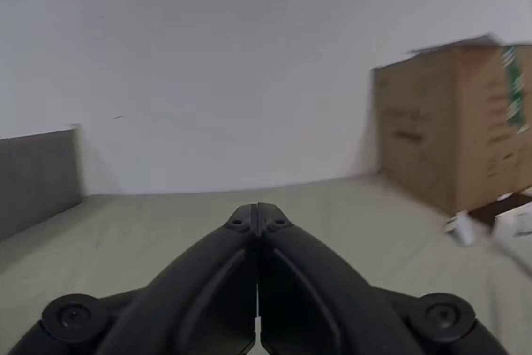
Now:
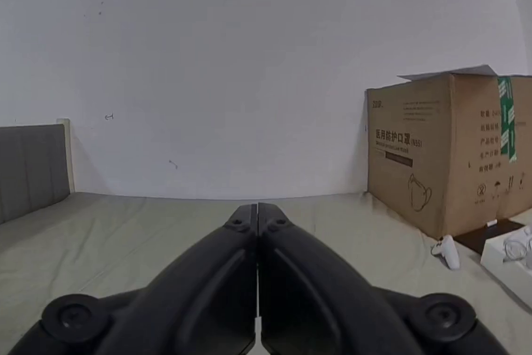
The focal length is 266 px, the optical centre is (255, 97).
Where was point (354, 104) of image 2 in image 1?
[361, 85]
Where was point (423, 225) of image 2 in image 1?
[437, 201]
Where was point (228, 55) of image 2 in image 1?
[230, 46]
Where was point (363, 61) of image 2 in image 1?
[366, 41]
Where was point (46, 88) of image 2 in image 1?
[53, 95]
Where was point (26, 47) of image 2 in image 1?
[30, 57]
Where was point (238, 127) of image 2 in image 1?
[246, 117]
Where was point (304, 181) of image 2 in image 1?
[316, 165]
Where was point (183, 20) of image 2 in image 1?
[183, 15]
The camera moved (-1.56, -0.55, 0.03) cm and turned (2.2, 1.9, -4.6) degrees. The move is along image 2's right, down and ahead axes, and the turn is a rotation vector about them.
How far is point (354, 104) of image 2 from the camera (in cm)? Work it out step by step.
In image 1: (361, 85)
Lens distortion: small
With the camera's turn undone = (361, 85) rotated by (-2.2, -1.9, 4.6) degrees = (351, 103)
Shift in x = 351 - 354 = -3 px, too small to triangulate
Depth by eye: about 122.8 cm
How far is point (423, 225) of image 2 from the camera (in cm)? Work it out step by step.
In image 1: (437, 201)
Lens distortion: too large to triangulate
Depth by eye: about 68.8 cm
